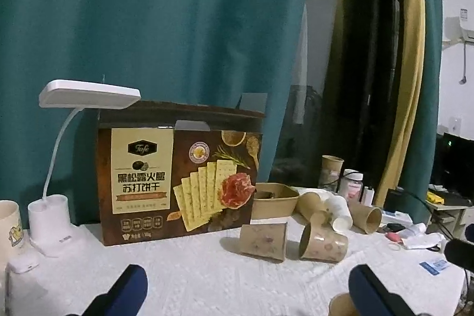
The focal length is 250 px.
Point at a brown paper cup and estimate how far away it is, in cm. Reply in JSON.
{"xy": [260, 240], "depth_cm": 44.6}
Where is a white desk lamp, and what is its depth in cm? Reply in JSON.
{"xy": [54, 232], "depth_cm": 36.0}
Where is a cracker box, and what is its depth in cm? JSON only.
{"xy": [175, 167], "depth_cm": 44.3}
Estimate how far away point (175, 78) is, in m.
0.494
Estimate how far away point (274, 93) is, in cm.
59.0
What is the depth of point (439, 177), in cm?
155.2
